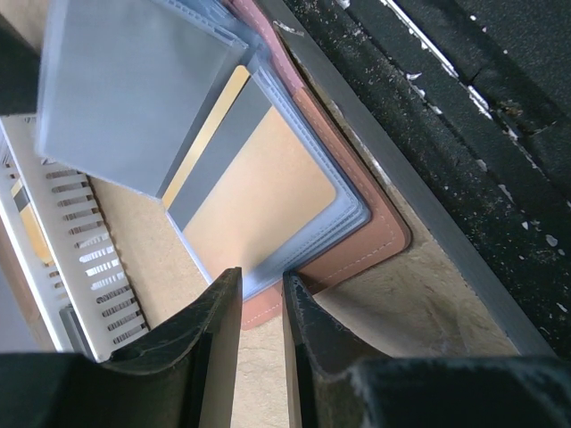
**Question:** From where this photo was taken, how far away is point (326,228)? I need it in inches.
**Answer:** 4.9 inches.

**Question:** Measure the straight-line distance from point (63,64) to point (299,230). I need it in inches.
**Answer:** 3.9 inches.

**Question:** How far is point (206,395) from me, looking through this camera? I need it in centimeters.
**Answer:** 6.9 centimeters.

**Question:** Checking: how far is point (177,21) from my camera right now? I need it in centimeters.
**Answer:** 12.3 centimeters.

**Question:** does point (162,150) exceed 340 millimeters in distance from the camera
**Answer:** No.

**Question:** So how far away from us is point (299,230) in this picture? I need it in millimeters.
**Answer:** 131 millimeters.

